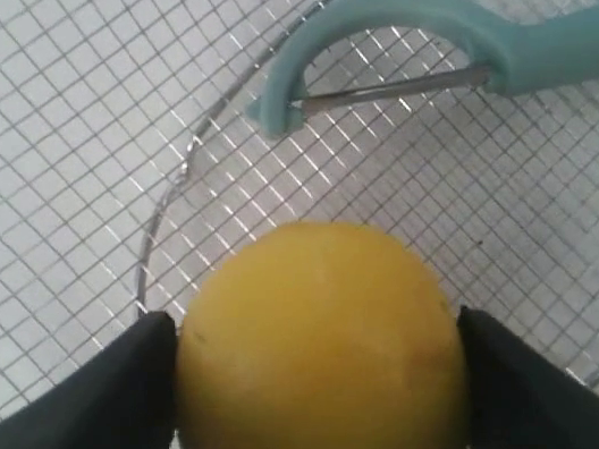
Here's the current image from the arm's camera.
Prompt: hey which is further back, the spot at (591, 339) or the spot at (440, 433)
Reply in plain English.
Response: The spot at (591, 339), I'd say.

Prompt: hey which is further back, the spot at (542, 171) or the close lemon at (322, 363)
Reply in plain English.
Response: The spot at (542, 171), I'd say.

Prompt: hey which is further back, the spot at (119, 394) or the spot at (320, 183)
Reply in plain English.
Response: The spot at (320, 183), I'd say.

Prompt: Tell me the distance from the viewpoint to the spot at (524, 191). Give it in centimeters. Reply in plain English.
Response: Maybe 15.7 centimeters.

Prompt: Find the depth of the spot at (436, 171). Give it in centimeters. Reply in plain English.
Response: It's 15.5 centimeters away.

